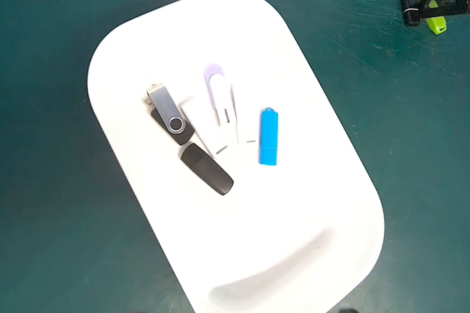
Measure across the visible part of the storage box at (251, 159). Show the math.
True span ~ 16.0 cm
Edge pixels: (144, 214), (336, 116)
Apparent span = sqrt((336 - 144)**2 + (214 - 116)**2) = 216 px
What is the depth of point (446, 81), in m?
0.372
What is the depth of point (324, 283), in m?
0.249
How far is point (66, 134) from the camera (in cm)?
26.4
